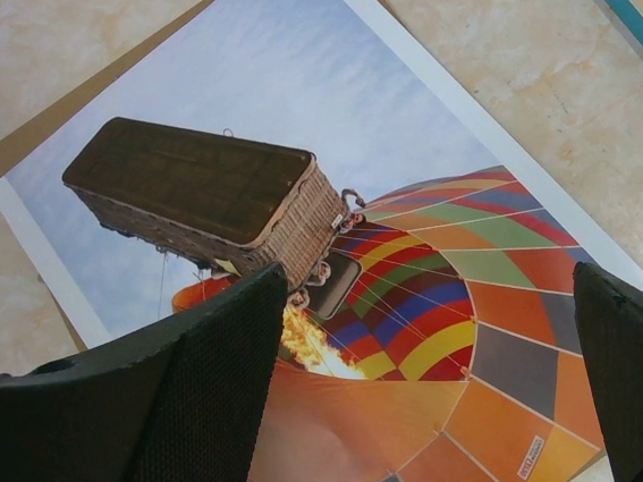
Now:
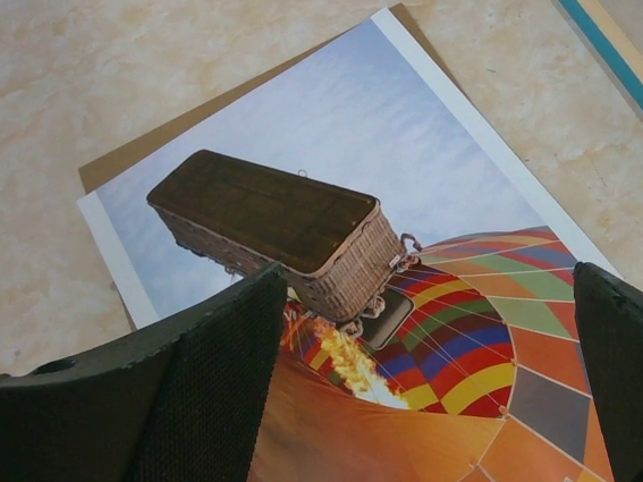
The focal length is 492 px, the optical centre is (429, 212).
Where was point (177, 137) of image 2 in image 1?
[86, 106]
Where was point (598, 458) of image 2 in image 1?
[569, 414]
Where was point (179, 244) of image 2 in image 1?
[104, 225]
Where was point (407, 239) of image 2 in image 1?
[349, 196]
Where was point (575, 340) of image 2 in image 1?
[540, 293]
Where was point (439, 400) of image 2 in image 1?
[396, 367]
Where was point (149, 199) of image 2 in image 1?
[64, 179]
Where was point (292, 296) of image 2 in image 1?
[230, 270]
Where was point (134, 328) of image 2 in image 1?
[68, 320]
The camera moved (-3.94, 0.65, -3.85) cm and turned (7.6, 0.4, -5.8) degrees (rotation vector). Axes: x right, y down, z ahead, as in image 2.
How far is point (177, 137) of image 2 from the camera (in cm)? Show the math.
Match in image 1: (86, 106)
Lens distortion: small
Corrected for the turn = (86, 106) rotated by (-7.6, -0.4, 5.8) degrees = (98, 139)
Shift in x = 98 − 177 = -79 px
Pixels from centre = 98 − 429 = -331 px
Depth = (focal length × move right − pixels from centre × move ahead) ÷ shift = (492 × (-3.94) − (-331) × (-3.85)) ÷ (-79) = (-1938.48 − 1274.35) ÷ (-79) = -3212.83 ÷ (-79) = 40.7 cm
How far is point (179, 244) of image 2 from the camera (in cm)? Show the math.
Match in image 1: (104, 225)
Lens distortion: small
Corrected for the turn = (104, 225) rotated by (-7.6, -0.4, 5.8) degrees = (93, 257)
Shift in x = 93 − 179 = -86 px
Pixels from centre = 93 − 429 = -336 px
Depth = (focal length × move right − pixels from centre × move ahead) ÷ shift = (492 × (-3.94) − (-336) × (-3.85)) ÷ (-86) = (-1938.48 − 1293.6) ÷ (-86) = -3232.08 ÷ (-86) = 37.6 cm
